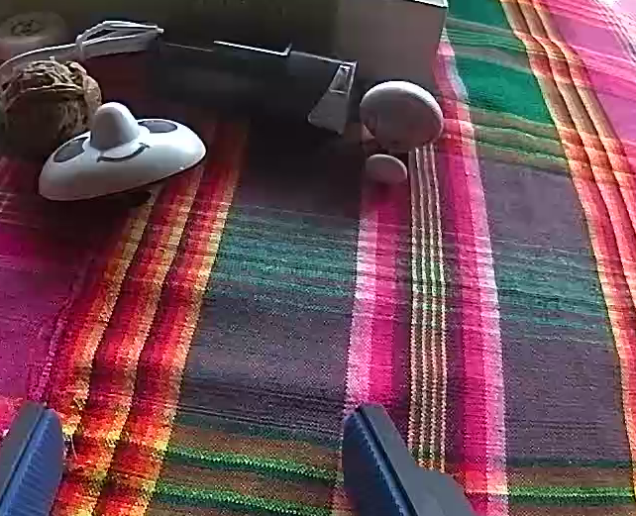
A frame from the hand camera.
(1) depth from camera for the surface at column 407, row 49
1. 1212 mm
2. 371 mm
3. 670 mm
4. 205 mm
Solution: 4
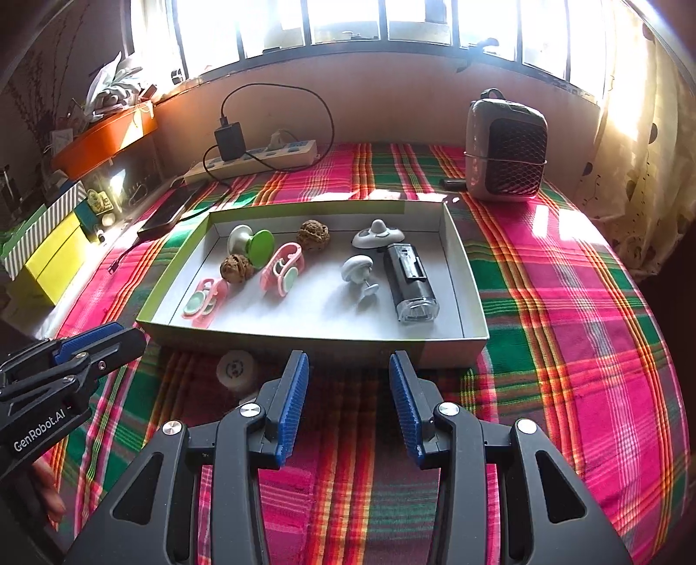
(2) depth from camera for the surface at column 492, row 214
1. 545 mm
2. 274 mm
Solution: 2
